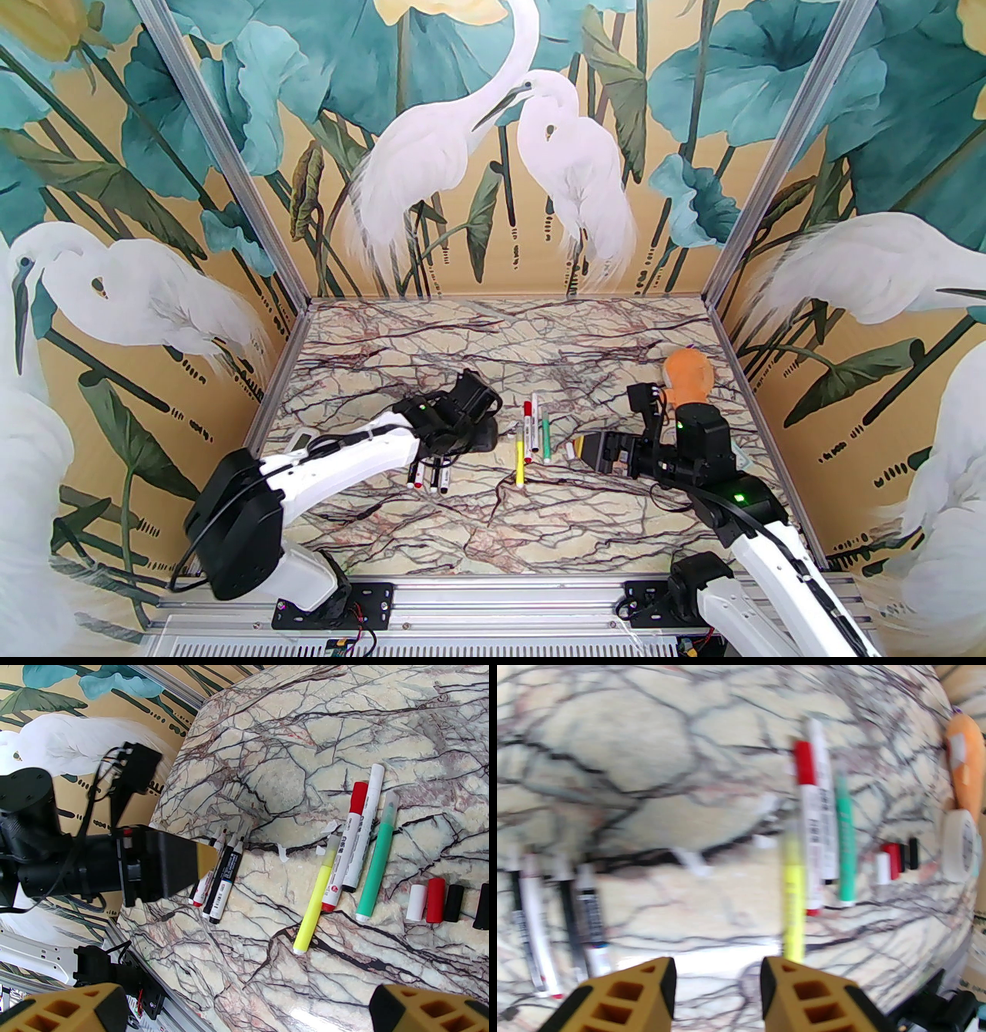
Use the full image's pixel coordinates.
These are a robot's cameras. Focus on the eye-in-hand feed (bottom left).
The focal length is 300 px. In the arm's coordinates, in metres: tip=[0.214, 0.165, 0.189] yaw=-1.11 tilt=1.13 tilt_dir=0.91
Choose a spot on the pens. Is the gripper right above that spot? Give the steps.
Pens: at (345, 858)
Where the gripper would land: (402, 968)
Error right in the image ≈ -0.043 m
Error up in the image ≈ 0.118 m
Image right, in the arm's axes = (cos(yaw), sin(yaw)) = (cos(-1.11), sin(-1.11)) = (0.445, -0.896)
Image up, in the arm's axes = (-sin(yaw), cos(yaw)) = (0.896, 0.445)
Move = error right × image right + error up × image up = -0.043 × (0.445, -0.896) + 0.118 × (0.896, 0.445) = (0.087, 0.091) m
New position = tip + move = (0.214, 0.165) + (0.087, 0.091) = (0.301, 0.256) m
Length of the move = √(0.087² + 0.091²) = 0.126 m
Lined up (within 0.02 m)? 0.126 ≥ 0.02, so no
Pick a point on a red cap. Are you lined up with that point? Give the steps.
Red cap: at (359, 796)
Where the gripper would land: (402, 968)
Error right in the image ≈ -0.015 m
Error up in the image ≈ 0.182 m
Image right, in the arm's axes = (cos(yaw), sin(yaw)) = (cos(-1.11), sin(-1.11)) = (0.445, -0.896)
Image up, in the arm's axes = (-sin(yaw), cos(yaw)) = (0.896, 0.445)
Move = error right × image right + error up × image up = -0.015 × (0.445, -0.896) + 0.182 × (0.896, 0.445) = (0.156, 0.094) m
New position = tip + move = (0.214, 0.165) + (0.156, 0.094) = (0.370, 0.259) m
Length of the move = √(0.156² + 0.094²) = 0.182 m
Lined up (within 0.02 m)? 0.182 ≥ 0.02, so no
